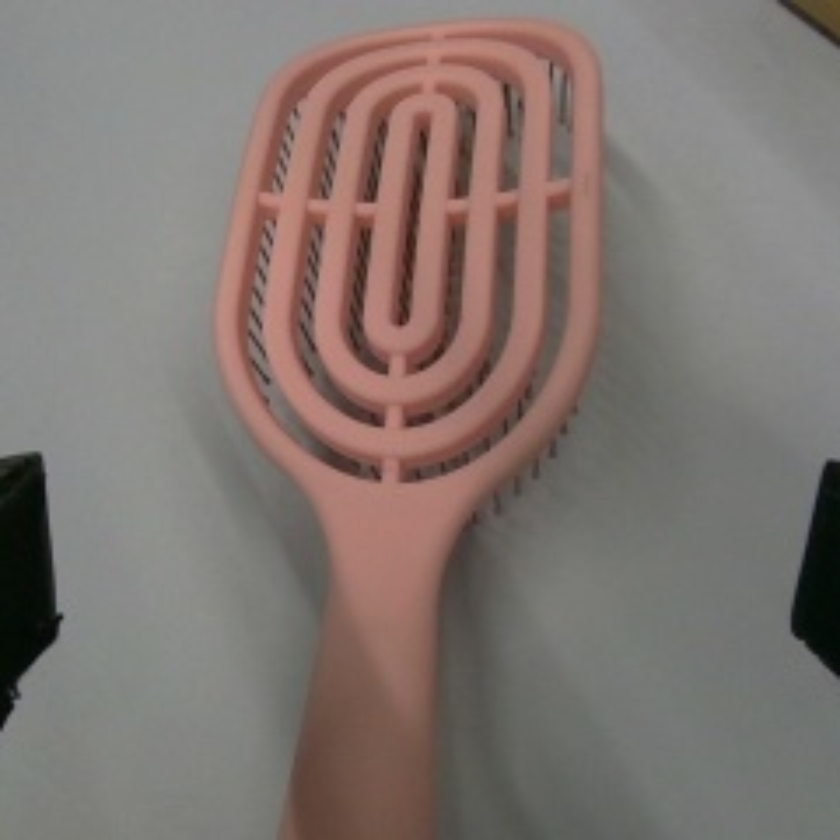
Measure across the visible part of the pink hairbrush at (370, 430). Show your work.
Actual size: about 5.6 cm
Opposite edges: (250, 430), (558, 430)
Size in pixels = 558 - 250 = 308 px
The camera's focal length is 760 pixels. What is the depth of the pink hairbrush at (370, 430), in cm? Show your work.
Distance = focal length * actual size / size in pixels = 760 * 5.6 / 308 = 13.8 cm
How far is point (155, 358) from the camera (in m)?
0.182
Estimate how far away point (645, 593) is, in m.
0.151
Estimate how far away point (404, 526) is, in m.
0.134
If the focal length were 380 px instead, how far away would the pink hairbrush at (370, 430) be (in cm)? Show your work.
Distance = focal length * actual size / size in pixels = 380 * 5.6 / 308 = 6.9 cm
